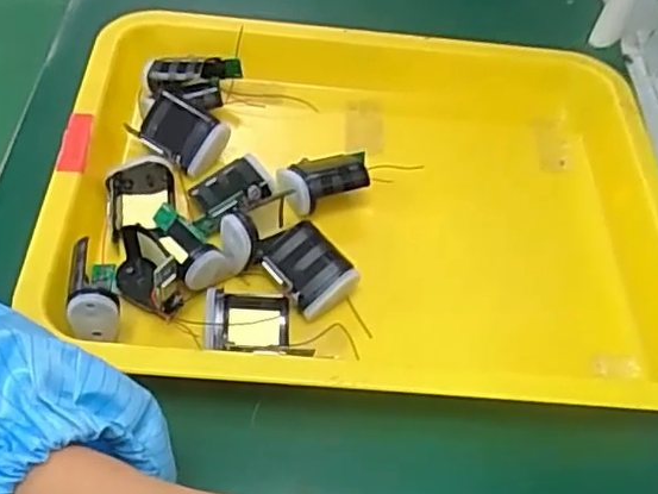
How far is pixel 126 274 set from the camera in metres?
0.347

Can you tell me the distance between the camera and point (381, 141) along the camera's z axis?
1.486 ft

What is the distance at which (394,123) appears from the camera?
0.469m

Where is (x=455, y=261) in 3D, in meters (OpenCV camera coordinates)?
(0.073, 0.009, 0.416)

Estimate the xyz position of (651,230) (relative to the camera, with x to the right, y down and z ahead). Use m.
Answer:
(0.169, -0.007, 0.385)

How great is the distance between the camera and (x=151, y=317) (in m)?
0.346

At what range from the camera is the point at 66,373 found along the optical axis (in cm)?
21.2

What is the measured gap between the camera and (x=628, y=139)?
435 millimetres

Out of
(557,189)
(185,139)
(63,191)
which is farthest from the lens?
(557,189)

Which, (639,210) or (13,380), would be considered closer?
(13,380)

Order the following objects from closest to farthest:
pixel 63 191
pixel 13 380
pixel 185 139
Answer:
pixel 13 380
pixel 63 191
pixel 185 139

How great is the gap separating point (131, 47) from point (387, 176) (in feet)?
0.580

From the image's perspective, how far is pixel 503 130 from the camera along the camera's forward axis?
1.566 feet

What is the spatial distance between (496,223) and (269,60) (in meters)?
0.178

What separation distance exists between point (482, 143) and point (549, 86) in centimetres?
5.8

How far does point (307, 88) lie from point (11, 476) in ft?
1.134

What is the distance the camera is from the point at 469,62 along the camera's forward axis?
480mm

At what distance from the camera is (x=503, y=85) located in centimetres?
48.0

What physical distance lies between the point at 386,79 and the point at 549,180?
12.3 centimetres

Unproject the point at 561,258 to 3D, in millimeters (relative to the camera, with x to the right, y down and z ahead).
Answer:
(135, 8, 423)

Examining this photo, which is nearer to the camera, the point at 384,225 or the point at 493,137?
the point at 384,225

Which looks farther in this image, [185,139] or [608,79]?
[608,79]

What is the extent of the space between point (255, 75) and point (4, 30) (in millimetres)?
1501
